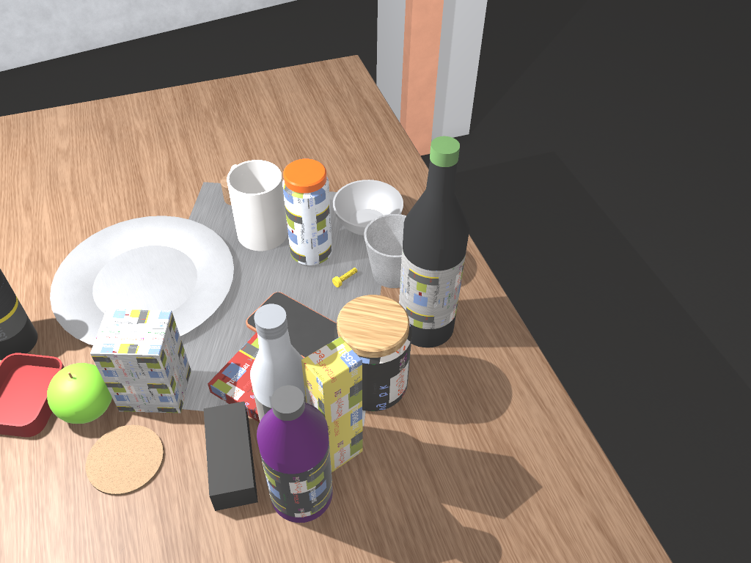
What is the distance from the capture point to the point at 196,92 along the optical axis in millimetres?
1301

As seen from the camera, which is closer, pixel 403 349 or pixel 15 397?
pixel 403 349

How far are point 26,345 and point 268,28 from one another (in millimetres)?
2621

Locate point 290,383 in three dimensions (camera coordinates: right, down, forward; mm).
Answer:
(-85, 102, 700)

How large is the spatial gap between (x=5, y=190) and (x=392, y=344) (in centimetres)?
73.4

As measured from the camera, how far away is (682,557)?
1618 millimetres

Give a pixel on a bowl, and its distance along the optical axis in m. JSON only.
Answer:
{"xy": [365, 203], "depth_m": 1.086}

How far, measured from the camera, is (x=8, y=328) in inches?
33.79

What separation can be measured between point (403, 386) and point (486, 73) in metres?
2.40

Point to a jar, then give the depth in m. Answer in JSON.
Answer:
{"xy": [378, 347], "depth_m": 0.760}

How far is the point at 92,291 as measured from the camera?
967mm

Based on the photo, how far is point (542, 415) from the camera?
851mm

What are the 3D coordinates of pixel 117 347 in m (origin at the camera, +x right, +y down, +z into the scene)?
(-0.282, 0.072, 0.761)

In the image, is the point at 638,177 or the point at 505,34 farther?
the point at 505,34

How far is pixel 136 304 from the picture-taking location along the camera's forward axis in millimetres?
953

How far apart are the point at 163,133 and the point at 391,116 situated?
403mm

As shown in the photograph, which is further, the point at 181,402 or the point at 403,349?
the point at 181,402

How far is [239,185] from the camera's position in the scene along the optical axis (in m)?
1.01

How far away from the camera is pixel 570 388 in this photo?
1.92 m
